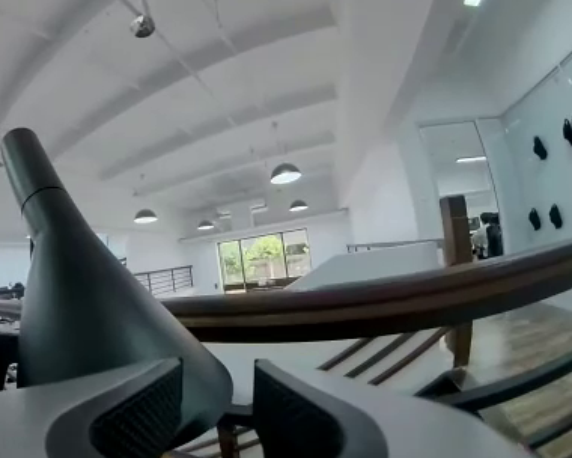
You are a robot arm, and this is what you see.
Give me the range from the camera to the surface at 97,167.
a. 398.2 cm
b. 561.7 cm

a

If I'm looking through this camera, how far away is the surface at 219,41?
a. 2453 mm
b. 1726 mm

a

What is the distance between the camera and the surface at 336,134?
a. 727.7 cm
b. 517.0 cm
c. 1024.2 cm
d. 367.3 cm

b

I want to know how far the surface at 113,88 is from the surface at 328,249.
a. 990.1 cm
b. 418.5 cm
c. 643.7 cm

c

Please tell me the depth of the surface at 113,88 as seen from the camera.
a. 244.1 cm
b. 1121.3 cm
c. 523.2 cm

a

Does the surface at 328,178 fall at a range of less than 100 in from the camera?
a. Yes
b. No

b

